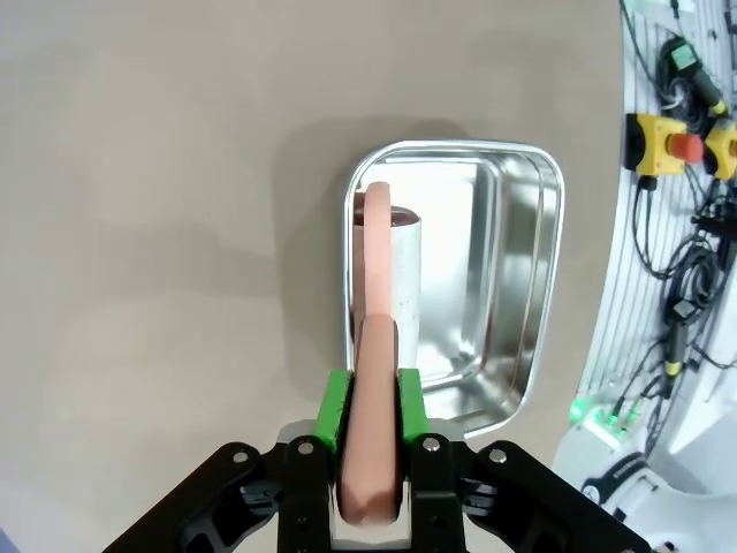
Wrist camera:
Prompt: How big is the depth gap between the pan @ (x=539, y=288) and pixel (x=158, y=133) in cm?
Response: 4.9 cm

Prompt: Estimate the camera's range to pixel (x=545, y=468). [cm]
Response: 9.4 cm

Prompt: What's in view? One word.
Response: Equipment

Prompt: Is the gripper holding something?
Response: Yes, a pinkish object.

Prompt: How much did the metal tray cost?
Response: The photo can't show what the tray cost.

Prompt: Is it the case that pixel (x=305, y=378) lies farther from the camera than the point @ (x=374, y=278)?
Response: yes

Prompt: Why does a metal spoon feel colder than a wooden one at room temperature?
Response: Metal conducts heat away from your hand faster than wood does.

